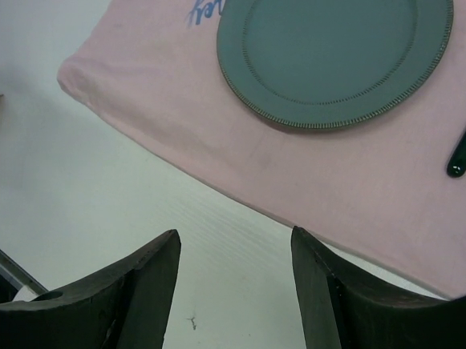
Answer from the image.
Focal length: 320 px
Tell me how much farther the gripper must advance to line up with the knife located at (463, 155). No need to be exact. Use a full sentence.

Projected onto the approach axis, the distance from the fingertips to the knife located at (463, 155) comes to 11 cm.

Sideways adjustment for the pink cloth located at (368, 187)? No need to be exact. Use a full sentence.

For the fingers to line up with the pink cloth, the hand should shift 11 cm to the right.

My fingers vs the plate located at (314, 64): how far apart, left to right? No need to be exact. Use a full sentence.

Centering the tool tip on the plate calls for a sideways translation of 7 cm to the right.

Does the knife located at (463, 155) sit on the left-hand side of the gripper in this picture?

no

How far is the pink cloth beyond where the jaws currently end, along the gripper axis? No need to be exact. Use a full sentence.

For the fingertips to be even with the pink cloth, the arm must advance 10 cm.

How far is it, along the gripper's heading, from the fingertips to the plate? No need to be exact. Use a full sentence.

The approach-axis offset between the TCP and the plate is 22 cm.

